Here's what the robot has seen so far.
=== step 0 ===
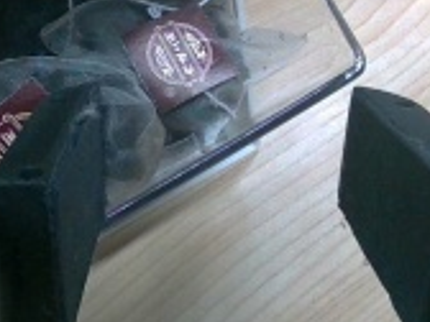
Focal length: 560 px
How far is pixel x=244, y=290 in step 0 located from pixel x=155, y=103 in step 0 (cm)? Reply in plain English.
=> Straight line: 7.8 centimeters.
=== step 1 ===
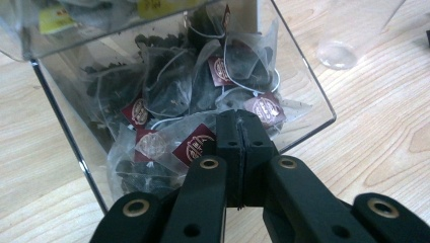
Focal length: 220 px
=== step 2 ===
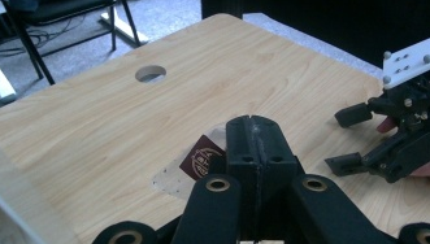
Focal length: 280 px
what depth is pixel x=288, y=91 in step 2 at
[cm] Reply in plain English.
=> Roughly 42.8 centimeters.
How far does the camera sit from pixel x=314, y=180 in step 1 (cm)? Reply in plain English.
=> It's about 6.5 centimeters away.
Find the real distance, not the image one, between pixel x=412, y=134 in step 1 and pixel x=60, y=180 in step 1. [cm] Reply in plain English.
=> I get 32.1 centimeters.
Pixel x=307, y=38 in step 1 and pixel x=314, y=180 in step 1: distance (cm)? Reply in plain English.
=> Estimated: 27.9 centimeters.
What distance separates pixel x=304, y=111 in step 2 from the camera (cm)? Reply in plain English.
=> Roughly 39.6 centimeters from the viewpoint.
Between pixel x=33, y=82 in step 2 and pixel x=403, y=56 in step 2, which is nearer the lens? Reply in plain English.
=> It's pixel x=403, y=56 in step 2.
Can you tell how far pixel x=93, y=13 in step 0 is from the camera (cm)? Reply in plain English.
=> Close to 12.1 centimeters.
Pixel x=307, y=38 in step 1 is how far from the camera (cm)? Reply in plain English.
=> Somewhere near 29.4 centimeters.
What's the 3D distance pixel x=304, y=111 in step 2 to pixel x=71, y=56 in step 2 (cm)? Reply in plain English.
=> Somewhere around 162.5 centimeters.
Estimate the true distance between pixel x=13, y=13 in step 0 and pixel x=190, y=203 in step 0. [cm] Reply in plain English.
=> About 9.0 centimeters.
